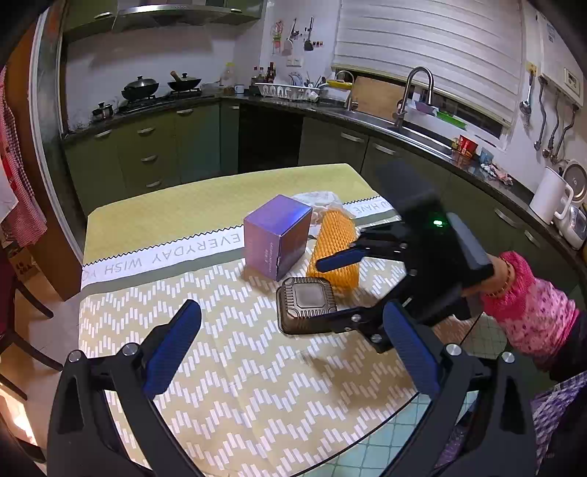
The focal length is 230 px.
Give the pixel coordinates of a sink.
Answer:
(425, 139)

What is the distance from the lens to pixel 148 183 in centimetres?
142.8

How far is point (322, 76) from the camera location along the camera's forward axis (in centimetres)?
137.4

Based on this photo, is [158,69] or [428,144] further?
[158,69]

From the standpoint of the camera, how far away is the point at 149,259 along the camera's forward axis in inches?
11.18

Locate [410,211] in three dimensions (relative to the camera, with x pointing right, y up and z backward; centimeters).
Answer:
(7.3, 1.8, -12.4)

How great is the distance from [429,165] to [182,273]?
0.936 meters

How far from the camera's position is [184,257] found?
0.978 feet

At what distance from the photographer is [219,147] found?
5.735ft

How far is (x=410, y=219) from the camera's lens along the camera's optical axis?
5.03 inches

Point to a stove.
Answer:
(158, 95)

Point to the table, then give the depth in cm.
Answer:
(165, 228), 33.6 cm

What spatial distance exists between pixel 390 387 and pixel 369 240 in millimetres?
165

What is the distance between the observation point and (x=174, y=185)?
1.617 metres

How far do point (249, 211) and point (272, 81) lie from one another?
173.3 cm

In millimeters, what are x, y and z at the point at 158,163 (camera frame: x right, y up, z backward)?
(-988, 577, -1410)

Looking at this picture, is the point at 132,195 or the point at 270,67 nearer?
the point at 132,195

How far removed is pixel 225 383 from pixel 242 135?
162.6 centimetres

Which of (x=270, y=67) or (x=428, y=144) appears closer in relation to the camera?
(x=428, y=144)

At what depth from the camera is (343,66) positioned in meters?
1.313
